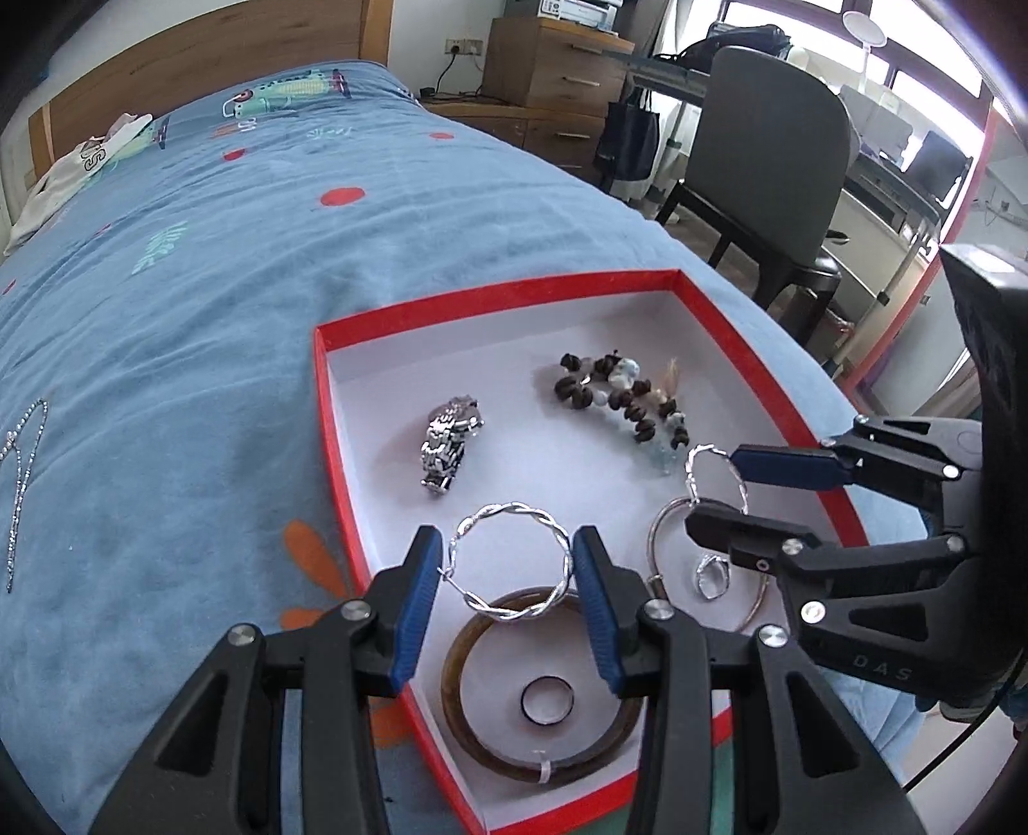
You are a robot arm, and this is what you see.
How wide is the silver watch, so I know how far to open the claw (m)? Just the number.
0.018
